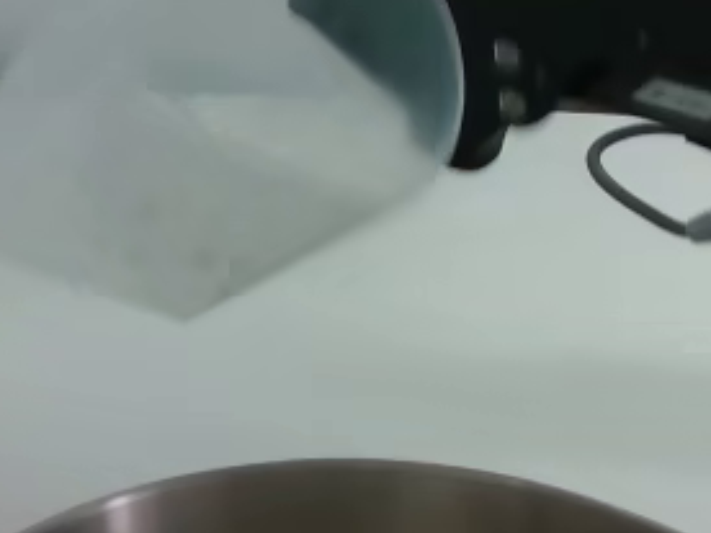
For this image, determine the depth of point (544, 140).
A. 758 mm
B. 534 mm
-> A.
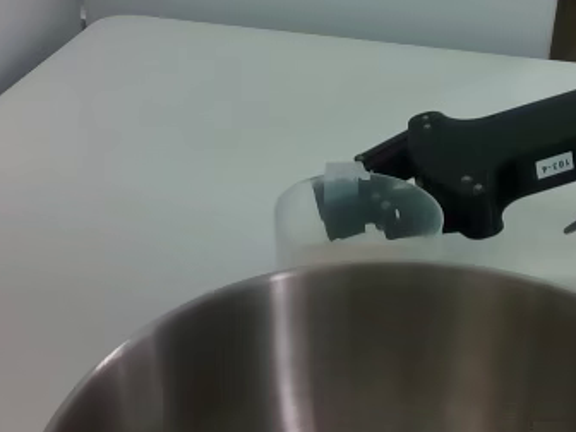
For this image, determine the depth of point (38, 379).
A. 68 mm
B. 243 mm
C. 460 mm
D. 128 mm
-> C.
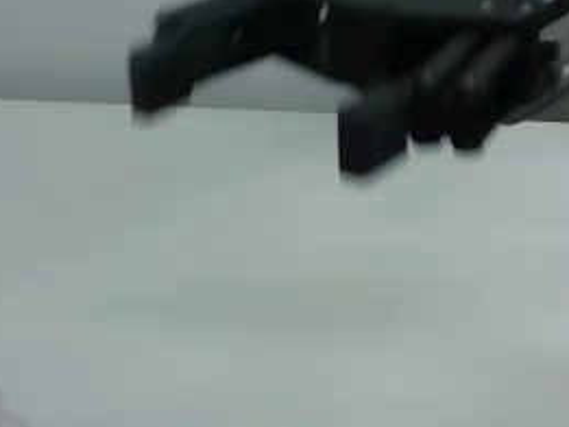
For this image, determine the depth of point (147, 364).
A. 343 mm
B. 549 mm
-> B.
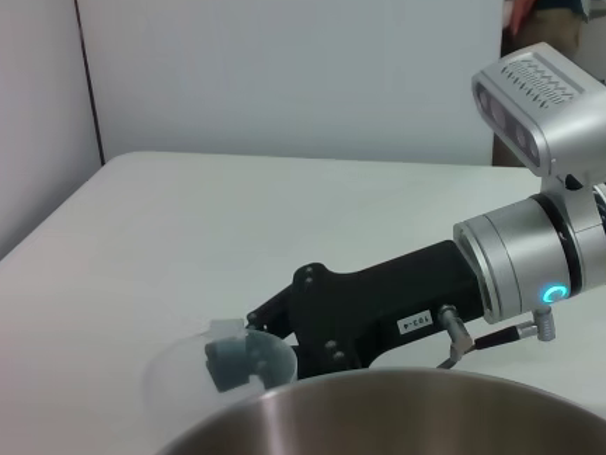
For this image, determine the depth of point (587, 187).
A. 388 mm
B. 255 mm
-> A.
